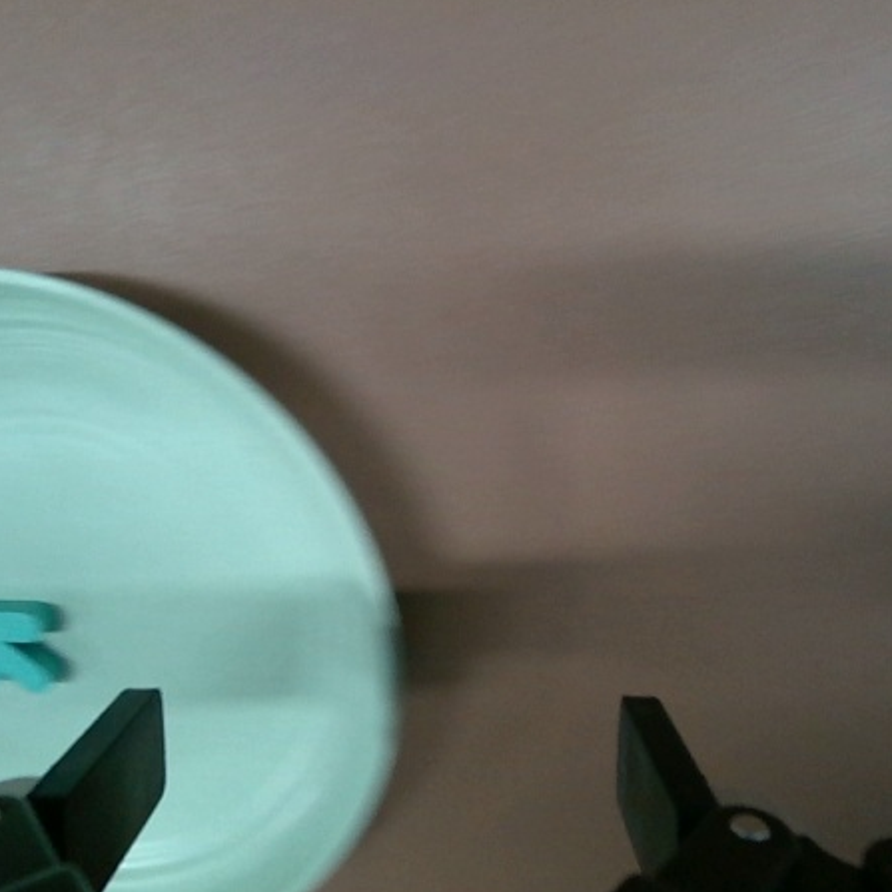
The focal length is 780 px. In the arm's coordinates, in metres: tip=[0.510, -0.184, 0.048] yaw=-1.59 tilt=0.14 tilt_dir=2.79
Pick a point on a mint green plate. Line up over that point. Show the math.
Mint green plate: pixel (16, 438)
Spot straight below the gripper: (413, 618)
Offset right in the image ≈ -0.106 m
Offset up in the image ≈ 0.054 m
Image right, in the arm's axes = (cos(yaw), sin(yaw)) = (cos(-1.59), sin(-1.59)) = (-0.019, -1.000)
Image up, in the arm's axes = (-sin(yaw), cos(yaw)) = (1.000, -0.019)
Move = offset right · image right + offset up · image up = -0.106 · (-0.019, -1.000) + 0.054 · (1.000, -0.019) = (0.056, 0.105) m
Goal = tip + move = (0.510, -0.184) + (0.056, 0.105) = (0.566, -0.079) m
Length of the move = √(0.056² + 0.105²) = 0.119 m
Lined up before the move (within 0.02 m)? 0.119 ≥ 0.02, so no
